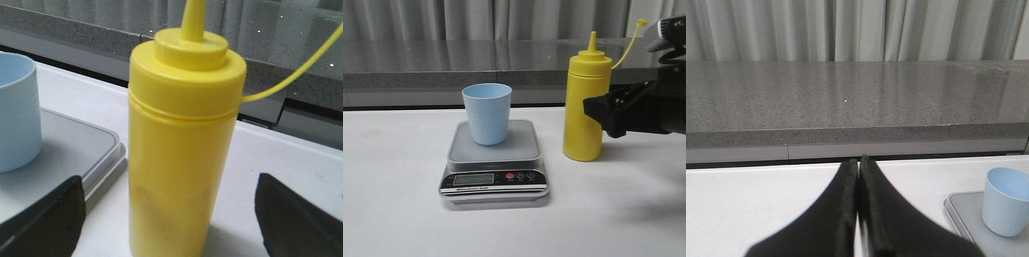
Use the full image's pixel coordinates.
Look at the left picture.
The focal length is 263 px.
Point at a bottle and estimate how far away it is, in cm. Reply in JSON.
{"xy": [182, 150], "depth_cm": 13.0}
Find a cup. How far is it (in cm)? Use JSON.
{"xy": [17, 112], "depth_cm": 20.1}
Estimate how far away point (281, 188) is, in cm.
9.9
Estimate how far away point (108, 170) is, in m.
0.263
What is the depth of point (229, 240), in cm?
23.1
